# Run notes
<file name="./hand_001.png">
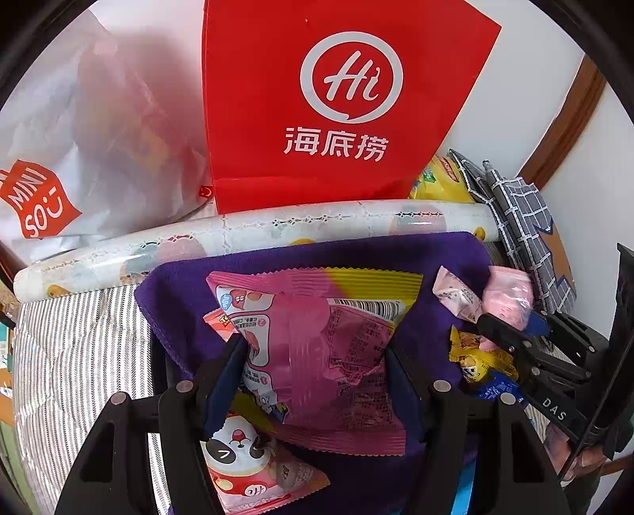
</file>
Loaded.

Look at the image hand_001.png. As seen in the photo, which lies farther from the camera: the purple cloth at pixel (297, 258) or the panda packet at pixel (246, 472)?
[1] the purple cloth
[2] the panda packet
[1] the purple cloth
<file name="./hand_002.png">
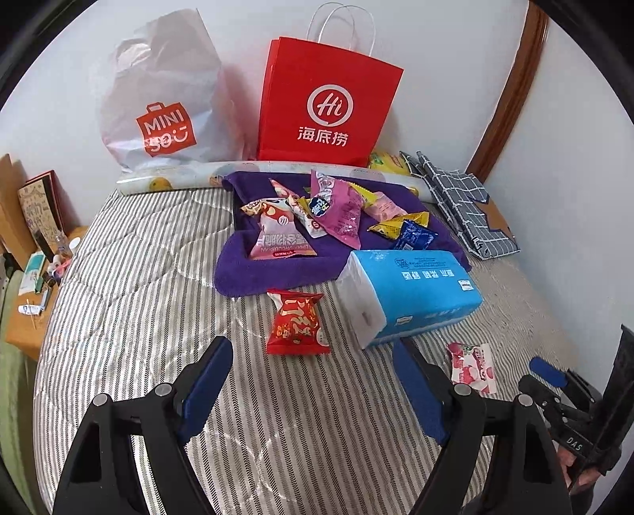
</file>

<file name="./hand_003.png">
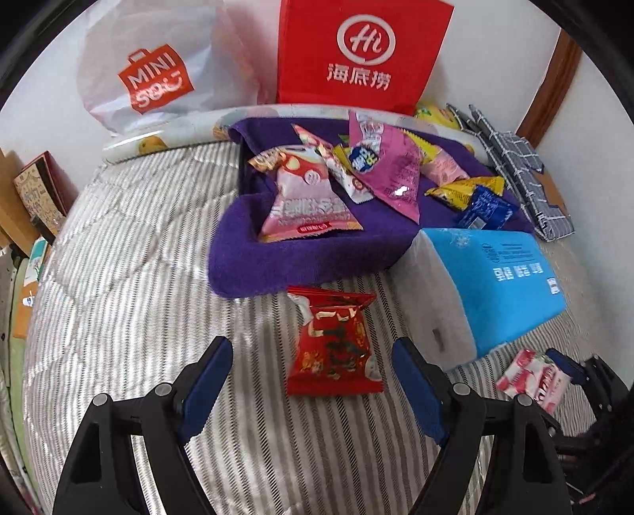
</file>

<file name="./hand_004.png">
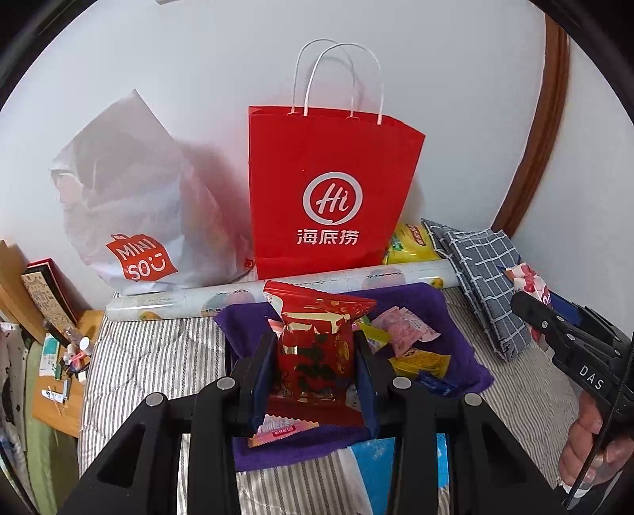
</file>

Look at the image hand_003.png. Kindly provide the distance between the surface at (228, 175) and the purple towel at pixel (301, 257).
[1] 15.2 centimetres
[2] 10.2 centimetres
[1] 15.2 centimetres
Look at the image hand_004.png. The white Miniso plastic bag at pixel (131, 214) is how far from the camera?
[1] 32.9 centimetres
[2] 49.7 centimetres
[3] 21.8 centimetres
[3] 21.8 centimetres
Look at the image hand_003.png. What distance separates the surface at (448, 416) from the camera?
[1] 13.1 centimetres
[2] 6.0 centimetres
[2] 6.0 centimetres
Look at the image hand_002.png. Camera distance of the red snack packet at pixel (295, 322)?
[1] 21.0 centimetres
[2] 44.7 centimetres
[1] 21.0 centimetres
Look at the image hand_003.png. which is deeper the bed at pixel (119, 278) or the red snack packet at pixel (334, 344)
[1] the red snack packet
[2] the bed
[2] the bed
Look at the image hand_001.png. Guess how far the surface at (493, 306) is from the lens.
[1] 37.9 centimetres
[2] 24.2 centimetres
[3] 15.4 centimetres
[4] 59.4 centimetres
[3] 15.4 centimetres
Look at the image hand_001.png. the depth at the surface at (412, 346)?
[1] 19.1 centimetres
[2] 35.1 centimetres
[1] 19.1 centimetres
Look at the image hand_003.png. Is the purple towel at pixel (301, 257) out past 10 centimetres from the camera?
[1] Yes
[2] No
[1] Yes
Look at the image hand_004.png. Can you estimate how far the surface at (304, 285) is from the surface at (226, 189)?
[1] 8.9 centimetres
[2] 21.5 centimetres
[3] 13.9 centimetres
[2] 21.5 centimetres
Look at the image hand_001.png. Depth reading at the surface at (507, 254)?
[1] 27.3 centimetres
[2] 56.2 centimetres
[1] 27.3 centimetres
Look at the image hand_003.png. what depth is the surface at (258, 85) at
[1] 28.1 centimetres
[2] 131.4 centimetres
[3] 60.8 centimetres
[1] 28.1 centimetres
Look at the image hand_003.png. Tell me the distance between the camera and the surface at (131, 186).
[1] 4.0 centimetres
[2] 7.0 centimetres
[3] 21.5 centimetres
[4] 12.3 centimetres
[3] 21.5 centimetres
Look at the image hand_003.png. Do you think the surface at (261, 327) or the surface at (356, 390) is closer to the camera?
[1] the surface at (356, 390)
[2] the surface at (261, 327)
[1] the surface at (356, 390)
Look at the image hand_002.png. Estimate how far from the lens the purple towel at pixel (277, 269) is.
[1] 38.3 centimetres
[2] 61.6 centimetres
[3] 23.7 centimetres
[3] 23.7 centimetres
